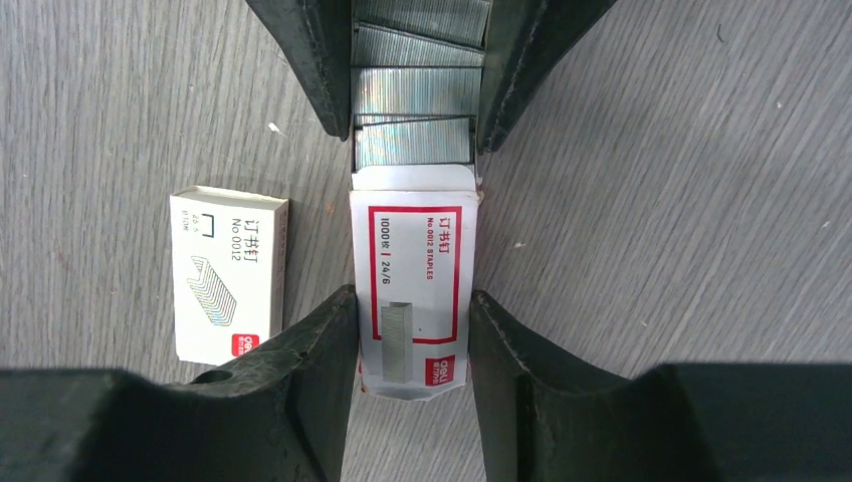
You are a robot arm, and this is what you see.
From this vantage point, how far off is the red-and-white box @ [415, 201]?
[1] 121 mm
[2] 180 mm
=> [1] 121 mm
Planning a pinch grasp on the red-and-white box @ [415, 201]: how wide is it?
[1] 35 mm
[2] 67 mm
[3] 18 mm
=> [1] 35 mm
